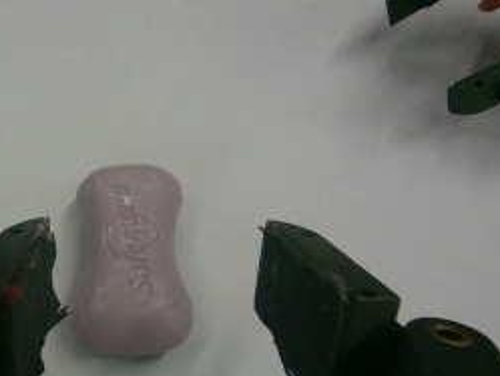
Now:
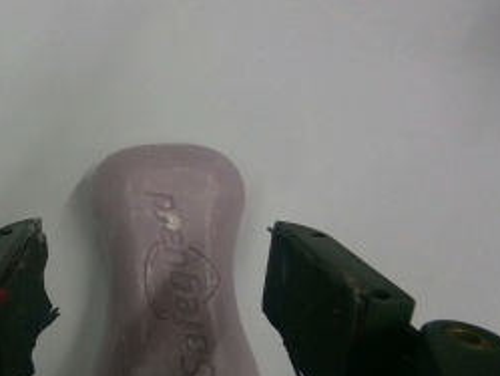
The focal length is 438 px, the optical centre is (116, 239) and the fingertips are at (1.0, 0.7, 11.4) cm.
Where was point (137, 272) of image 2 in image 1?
[102, 230]
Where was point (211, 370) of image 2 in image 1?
[150, 287]
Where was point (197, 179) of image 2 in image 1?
[144, 176]
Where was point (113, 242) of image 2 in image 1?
[90, 218]
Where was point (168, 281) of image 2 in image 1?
[122, 234]
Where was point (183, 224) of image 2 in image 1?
[134, 201]
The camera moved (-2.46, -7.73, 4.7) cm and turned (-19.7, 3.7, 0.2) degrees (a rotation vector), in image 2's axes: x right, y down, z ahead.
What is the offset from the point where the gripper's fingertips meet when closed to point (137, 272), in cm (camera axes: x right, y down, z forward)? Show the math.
In image 1: (102, 230)
Lens distortion: small
Without the rotation = (102, 230) rotated by (19.7, -3.7, -0.2) degrees = (71, 72)
Parallax in y = 72 - 272 = -200 px
Pixels from centre = 72 - 239 = -167 px
Depth = (focal length · move down - pixels from centre · move ahead) / parallax = (438 · (-7.73) - (-167) · 4.7) / (-200) = (-3385.74 - (-784.9)) / (-200) = -2600.84 / (-200) = 13.0 cm
Right of the camera = (x - centre x) · depth / focal length = (137 - 116) · 13.0 / 438 = 0.6 cm
Down from the camera = (y - centre y) · depth / focal length = (272 - 239) · 13.0 / 438 = 1.0 cm
Offset = (right, down, depth) - fingertips = (0.6, 1.0, 13.0) - (1.0, 0.7, 11.4) = (-0.4, 0.3, 1.6) cm
Between the fingers? no
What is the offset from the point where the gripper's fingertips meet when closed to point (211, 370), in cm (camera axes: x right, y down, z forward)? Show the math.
In image 1: (150, 287)
Lens distortion: small
Without the rotation = (150, 287) rotated by (19.7, -3.7, -0.2) degrees = (122, 134)
Parallax in y = 134 - 370 = -236 px
Pixels from centre = 134 - 239 = -105 px
Depth = (focal length · move down - pixels from centre · move ahead) / parallax = (438 · (-7.73) - (-105) · 4.7) / (-236) = (-3385.74 - (-493.5)) / (-236) = -2892.24 / (-236) = 12.3 cm
Right of the camera = (x - centre x) · depth / focal length = (211 - 116) · 12.3 / 438 = 2.7 cm
Down from the camera = (y - centre y) · depth / focal length = (370 - 239) · 12.3 / 438 = 3.7 cm
Offset = (right, down, depth) - fingertips = (2.7, 3.7, 12.3) - (1.0, 0.7, 11.4) = (1.7, 3.0, 0.9) cm
Between the fingers? no
